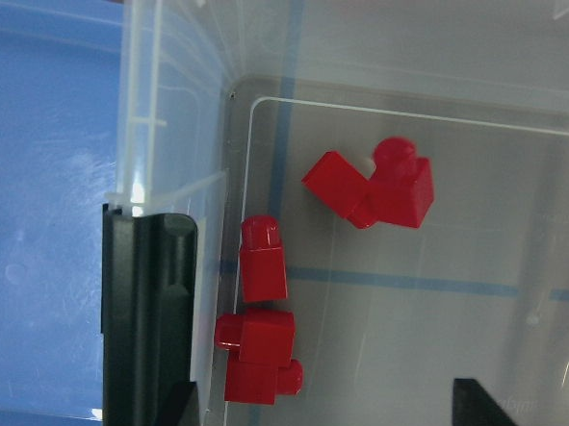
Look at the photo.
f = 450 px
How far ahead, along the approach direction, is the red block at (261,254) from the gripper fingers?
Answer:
Roughly 6.0 inches.
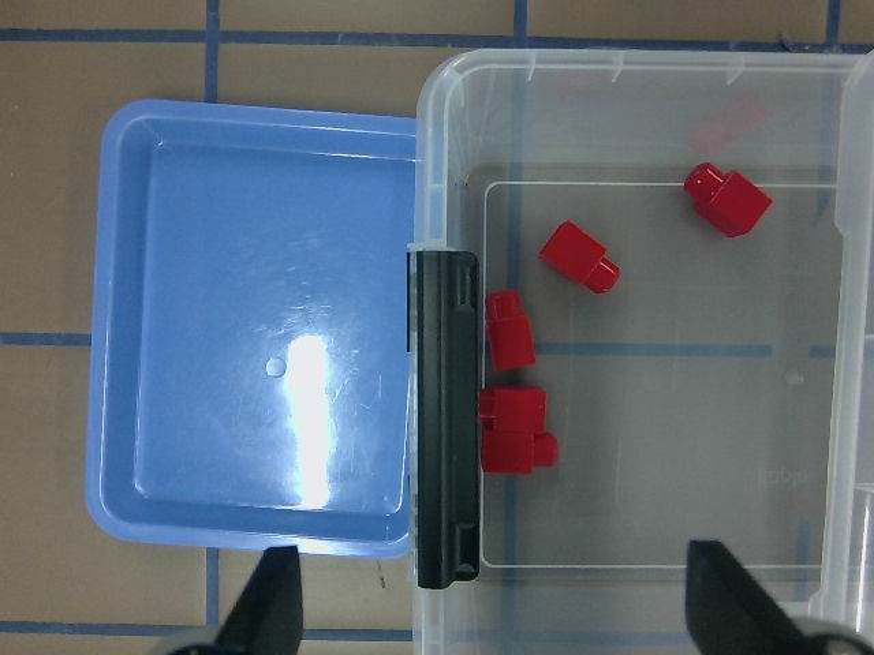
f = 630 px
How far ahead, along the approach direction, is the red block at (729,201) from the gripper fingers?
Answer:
Roughly 12.6 inches.
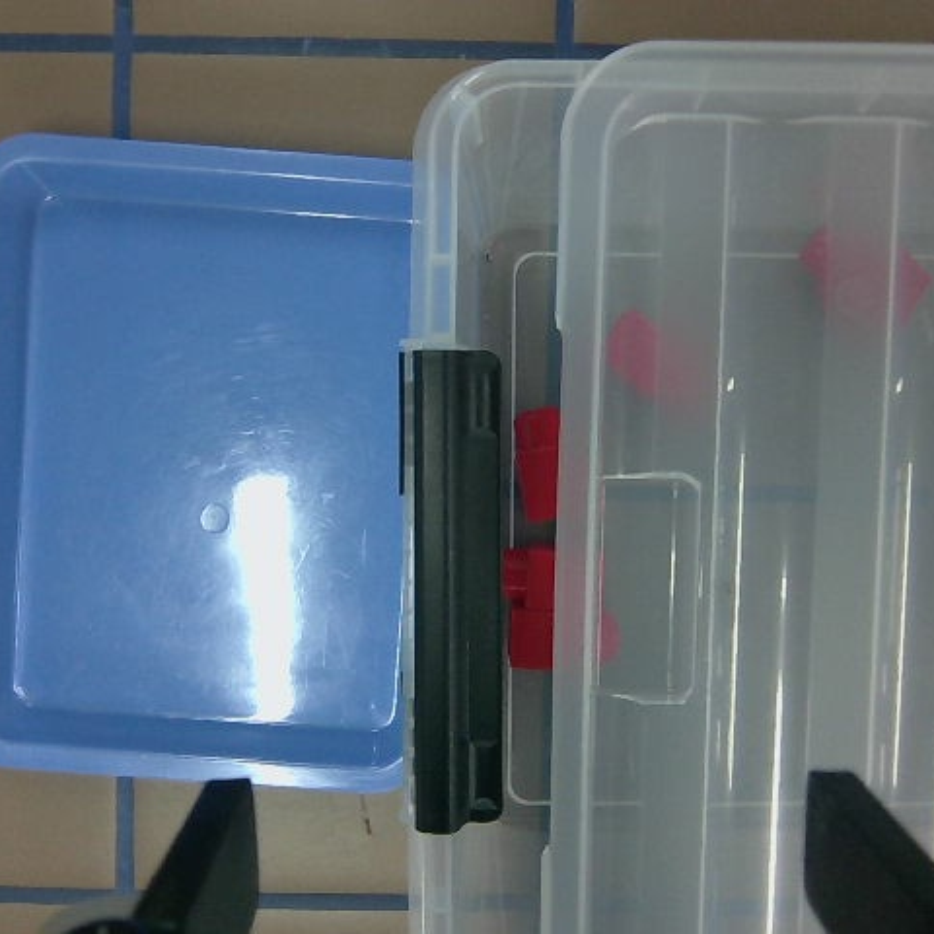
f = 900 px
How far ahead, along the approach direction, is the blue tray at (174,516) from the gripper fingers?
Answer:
Roughly 13.4 inches.
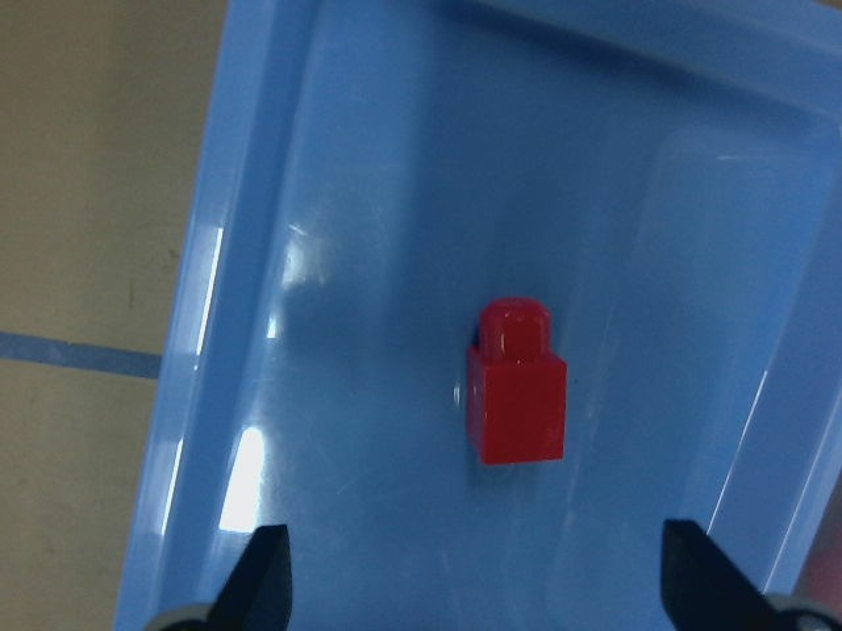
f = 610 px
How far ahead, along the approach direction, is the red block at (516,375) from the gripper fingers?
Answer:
Roughly 1.9 inches.
